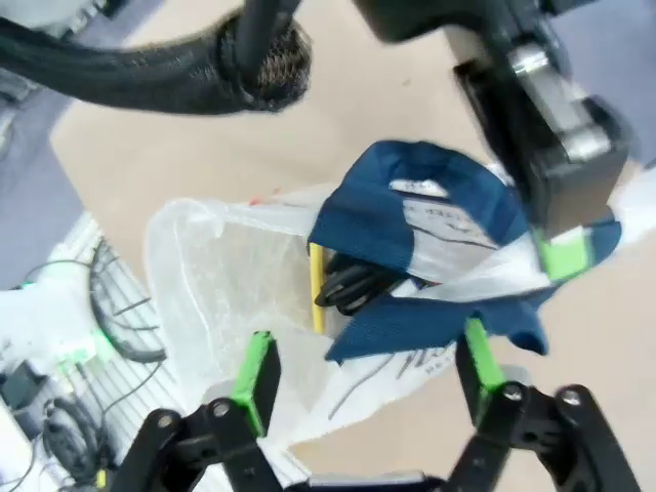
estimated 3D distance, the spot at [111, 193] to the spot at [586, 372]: 715 mm
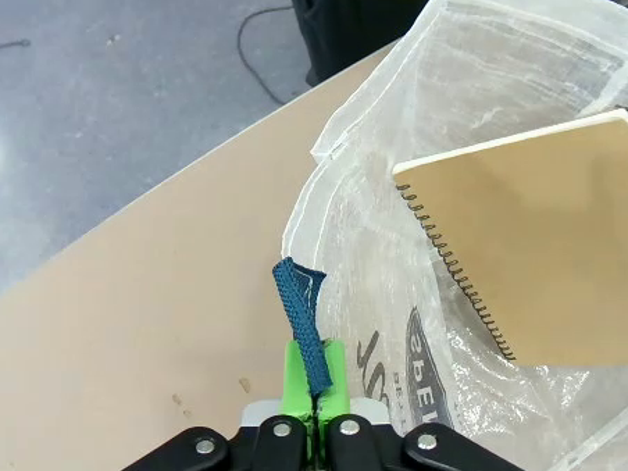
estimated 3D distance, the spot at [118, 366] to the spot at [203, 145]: 1143 mm
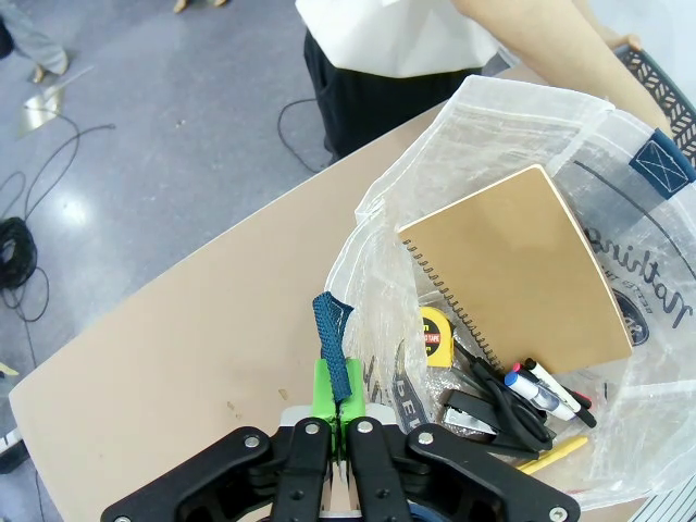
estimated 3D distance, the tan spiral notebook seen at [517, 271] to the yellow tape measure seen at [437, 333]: 89 mm
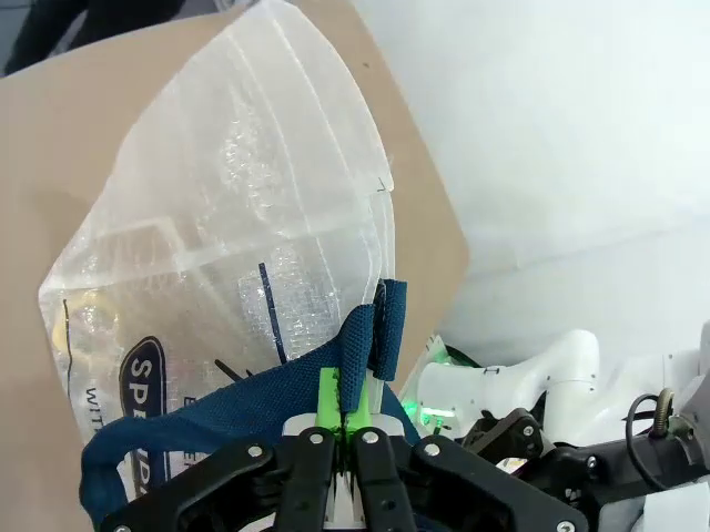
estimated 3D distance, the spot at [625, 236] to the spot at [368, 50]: 874 mm
